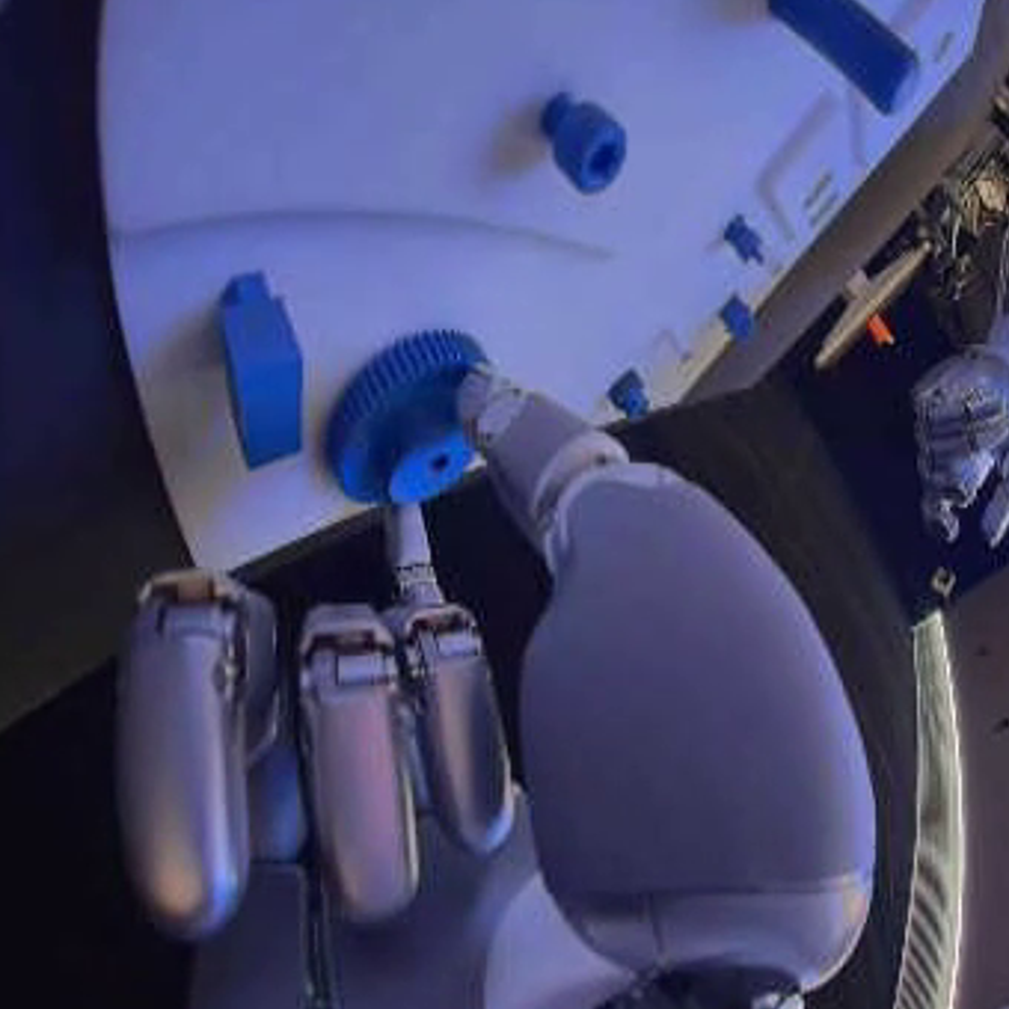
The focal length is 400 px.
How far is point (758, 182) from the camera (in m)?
0.13
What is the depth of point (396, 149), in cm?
5.4
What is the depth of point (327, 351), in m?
0.09
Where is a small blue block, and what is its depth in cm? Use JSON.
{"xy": [262, 369], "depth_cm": 5.4}
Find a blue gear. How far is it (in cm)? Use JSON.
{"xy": [402, 416], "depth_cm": 11.1}
